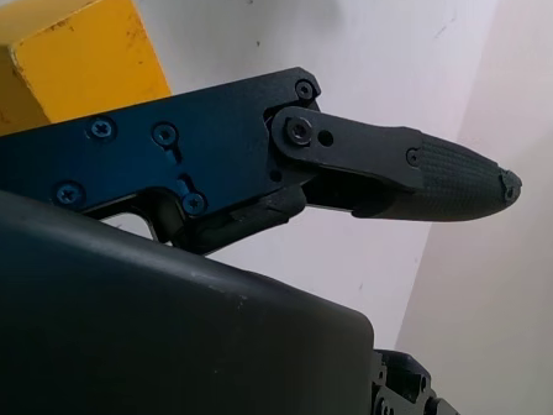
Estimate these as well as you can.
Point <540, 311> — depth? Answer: Roughly 24 inches.
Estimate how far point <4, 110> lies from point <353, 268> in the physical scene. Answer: Roughly 15 inches.
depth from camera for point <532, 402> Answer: Roughly 23 inches.
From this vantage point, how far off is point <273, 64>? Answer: Roughly 13 inches.
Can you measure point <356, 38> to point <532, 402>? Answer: Roughly 20 inches.
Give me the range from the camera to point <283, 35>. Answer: Roughly 13 inches.
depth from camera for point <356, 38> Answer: Roughly 16 inches.
